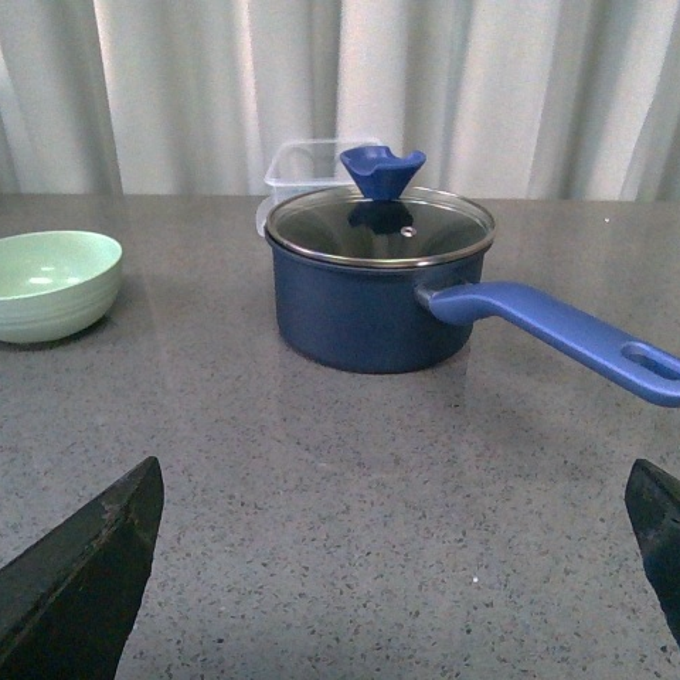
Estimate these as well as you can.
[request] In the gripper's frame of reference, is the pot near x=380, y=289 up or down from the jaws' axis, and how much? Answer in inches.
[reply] Down by 3.1 in.
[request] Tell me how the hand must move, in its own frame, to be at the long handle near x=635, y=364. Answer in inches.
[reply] Right by 4.6 in, down by 2.2 in and forward by 5.0 in.
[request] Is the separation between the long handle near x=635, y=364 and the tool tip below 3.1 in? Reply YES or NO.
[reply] NO
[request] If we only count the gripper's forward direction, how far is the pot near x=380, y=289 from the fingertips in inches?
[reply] Roughly 10.0 in.
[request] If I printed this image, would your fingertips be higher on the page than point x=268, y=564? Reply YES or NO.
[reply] YES.
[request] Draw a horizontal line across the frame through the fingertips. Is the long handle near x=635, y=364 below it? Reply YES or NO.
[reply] NO.
